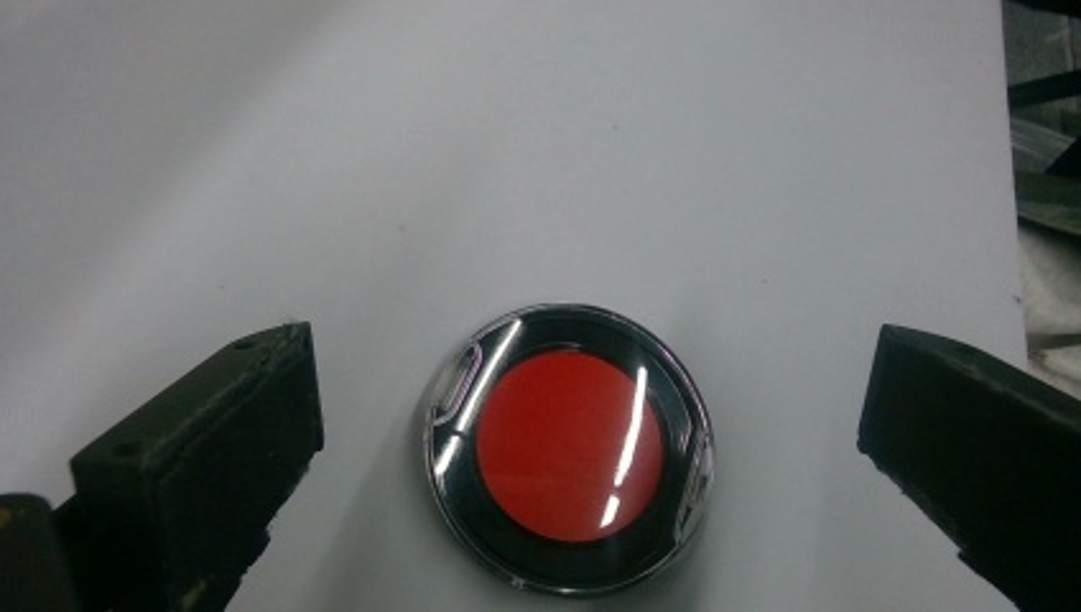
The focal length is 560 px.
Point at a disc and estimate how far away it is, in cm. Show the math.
Location: (567, 447)
Edge pixels: (424, 451), (712, 451)
Size in pixels = 712 - 424 = 288 px
Physical size ~ 6.4 cm
Distance = focal length * physical size / size in pixels = 560 * 6.4 / 288 = 12.4 cm
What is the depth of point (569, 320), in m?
0.133
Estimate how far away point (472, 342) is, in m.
0.127
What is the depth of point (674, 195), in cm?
16.4
